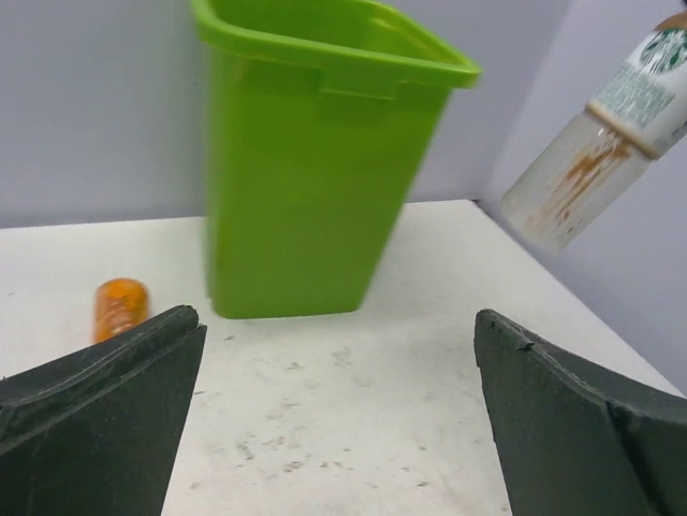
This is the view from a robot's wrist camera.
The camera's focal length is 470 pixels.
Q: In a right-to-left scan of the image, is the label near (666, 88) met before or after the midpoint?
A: Before.
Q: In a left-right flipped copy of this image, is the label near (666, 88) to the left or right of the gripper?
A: Left.
